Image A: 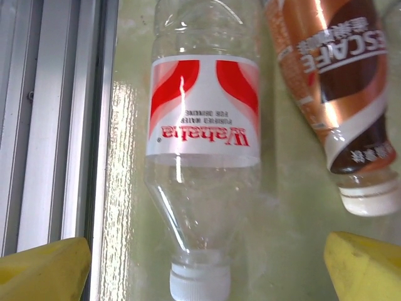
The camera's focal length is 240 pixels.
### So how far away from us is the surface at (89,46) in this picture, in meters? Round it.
0.18 m or so.

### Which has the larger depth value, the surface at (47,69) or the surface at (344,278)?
I think the surface at (47,69).

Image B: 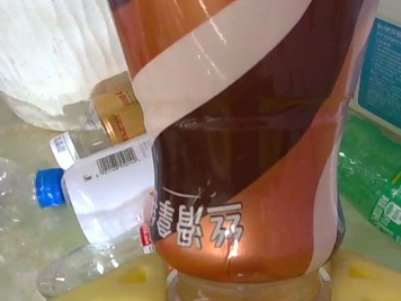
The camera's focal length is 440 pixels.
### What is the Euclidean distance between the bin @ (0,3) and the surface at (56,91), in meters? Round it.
It's about 0.09 m.

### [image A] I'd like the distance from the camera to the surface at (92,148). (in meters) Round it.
It's 0.18 m away.

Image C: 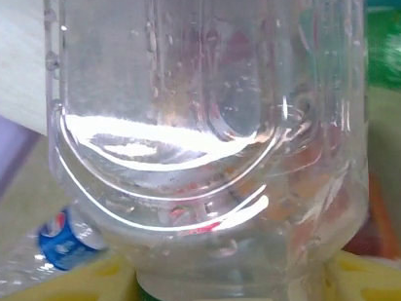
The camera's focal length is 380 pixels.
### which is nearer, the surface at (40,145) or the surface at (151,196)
The surface at (151,196), it seems.

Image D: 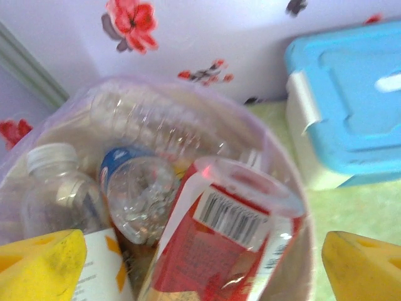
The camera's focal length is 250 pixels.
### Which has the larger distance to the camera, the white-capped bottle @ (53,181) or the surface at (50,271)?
The white-capped bottle @ (53,181), it's more distant.

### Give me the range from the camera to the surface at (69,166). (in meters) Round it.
0.23 m or so.

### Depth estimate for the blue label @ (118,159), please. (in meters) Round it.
Roughly 0.22 m from the viewpoint.

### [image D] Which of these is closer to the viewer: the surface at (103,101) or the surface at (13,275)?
The surface at (13,275) is closest.

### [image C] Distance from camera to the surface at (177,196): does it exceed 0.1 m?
Nope

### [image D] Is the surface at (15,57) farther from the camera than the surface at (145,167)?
Yep

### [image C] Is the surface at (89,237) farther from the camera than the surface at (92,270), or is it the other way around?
The surface at (89,237) is the more distant one.

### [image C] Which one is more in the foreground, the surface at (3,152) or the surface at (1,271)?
I'd say the surface at (1,271).

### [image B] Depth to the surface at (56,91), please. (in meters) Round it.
That's 0.39 m.

